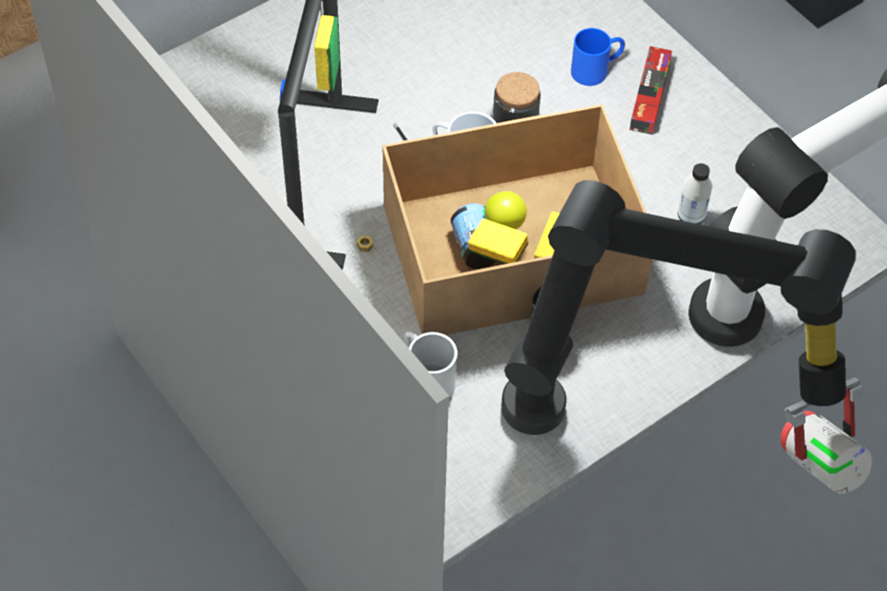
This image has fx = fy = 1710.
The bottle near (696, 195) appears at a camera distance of 299 cm.
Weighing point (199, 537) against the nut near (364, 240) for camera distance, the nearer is the nut near (364, 240).
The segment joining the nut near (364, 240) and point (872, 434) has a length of 136 cm.
